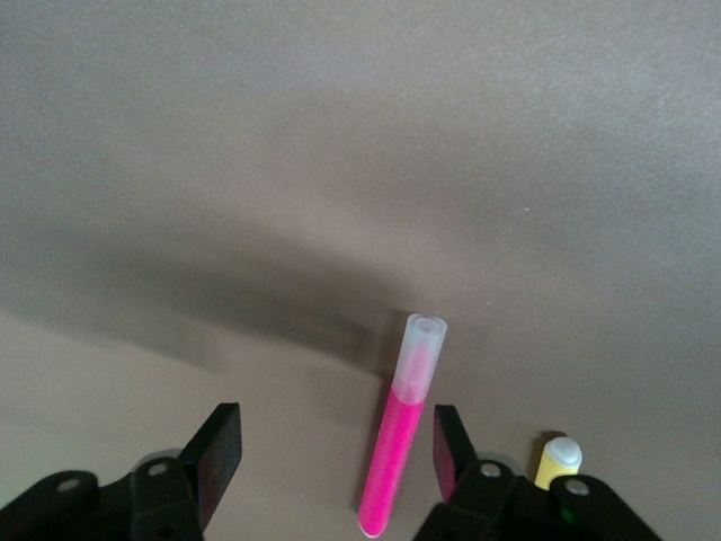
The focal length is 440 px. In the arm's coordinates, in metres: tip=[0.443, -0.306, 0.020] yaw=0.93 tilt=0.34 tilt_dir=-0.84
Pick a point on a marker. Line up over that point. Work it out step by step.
Marker: at (393, 452)
Where the gripper would land: (344, 393)
Gap right in the picture ≈ 0.022 m
Gap up in the picture ≈ -0.024 m
Picture right, in the arm's axes = (cos(yaw), sin(yaw)) = (cos(0.93), sin(0.93)) = (0.598, 0.802)
Picture up, in the arm's axes = (-sin(yaw), cos(yaw)) = (-0.802, 0.598)
Move = gap right * picture right + gap up * picture up = 0.022 * (0.598, 0.802) + (-0.024) * (-0.802, 0.598) = (0.032, 0.003) m
Target = tip + move = (0.443, -0.306) + (0.032, 0.003) = (0.475, -0.303) m
Distance to move = sqrt(0.032^2 + 0.003^2) = 0.032 m
Lined up before moving (within 0.02 m)? 0.032 >= 0.02, so no
